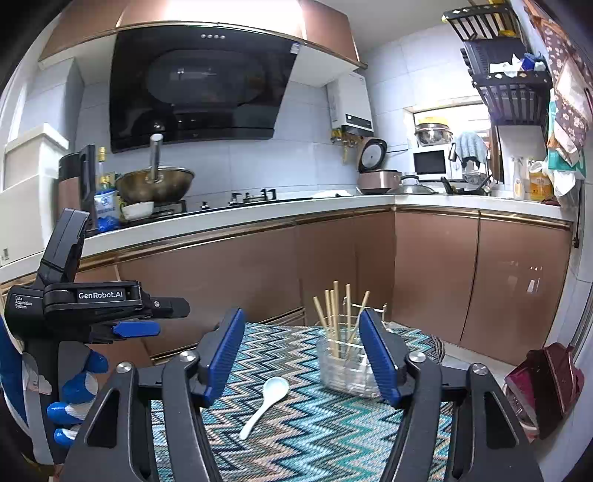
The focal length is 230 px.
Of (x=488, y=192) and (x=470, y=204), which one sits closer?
(x=470, y=204)

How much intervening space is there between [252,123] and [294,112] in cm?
38.9

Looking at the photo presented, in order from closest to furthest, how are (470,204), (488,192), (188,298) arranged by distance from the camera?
(188,298) < (470,204) < (488,192)

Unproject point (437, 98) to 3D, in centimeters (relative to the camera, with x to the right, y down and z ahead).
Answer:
(95.5, -108.2, 111.8)

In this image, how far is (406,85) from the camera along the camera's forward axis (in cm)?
126.1

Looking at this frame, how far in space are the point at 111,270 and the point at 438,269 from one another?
1235 millimetres

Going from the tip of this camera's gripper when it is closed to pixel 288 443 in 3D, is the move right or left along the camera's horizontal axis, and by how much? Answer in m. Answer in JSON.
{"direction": "left", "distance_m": 0.022}

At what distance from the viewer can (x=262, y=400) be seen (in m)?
0.367

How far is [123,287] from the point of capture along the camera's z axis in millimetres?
122

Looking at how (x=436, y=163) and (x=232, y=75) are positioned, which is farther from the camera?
(x=436, y=163)

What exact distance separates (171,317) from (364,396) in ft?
1.160

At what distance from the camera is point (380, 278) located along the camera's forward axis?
109.0cm

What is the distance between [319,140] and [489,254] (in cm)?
124.5

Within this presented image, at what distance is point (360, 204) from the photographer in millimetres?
912

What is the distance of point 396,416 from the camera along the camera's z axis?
0.949 feet

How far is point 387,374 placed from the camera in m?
0.084

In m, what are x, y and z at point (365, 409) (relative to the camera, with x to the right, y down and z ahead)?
(0.112, 0.273, 0.321)

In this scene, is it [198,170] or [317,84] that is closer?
[198,170]

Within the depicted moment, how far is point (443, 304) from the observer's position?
36.75 inches

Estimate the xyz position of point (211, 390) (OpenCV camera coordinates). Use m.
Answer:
(-0.036, 0.054, 0.074)

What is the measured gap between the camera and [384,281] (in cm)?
111.8

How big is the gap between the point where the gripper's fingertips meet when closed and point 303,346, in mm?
441

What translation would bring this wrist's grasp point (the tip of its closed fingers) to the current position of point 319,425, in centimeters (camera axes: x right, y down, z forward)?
(2.9, 25.0, 17.2)

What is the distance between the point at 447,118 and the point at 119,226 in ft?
6.511

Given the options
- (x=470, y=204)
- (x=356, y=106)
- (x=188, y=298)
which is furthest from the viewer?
(x=356, y=106)

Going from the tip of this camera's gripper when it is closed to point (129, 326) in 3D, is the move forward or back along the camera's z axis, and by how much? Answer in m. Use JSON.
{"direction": "forward", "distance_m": 0.062}

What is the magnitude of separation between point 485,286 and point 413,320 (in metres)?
0.459
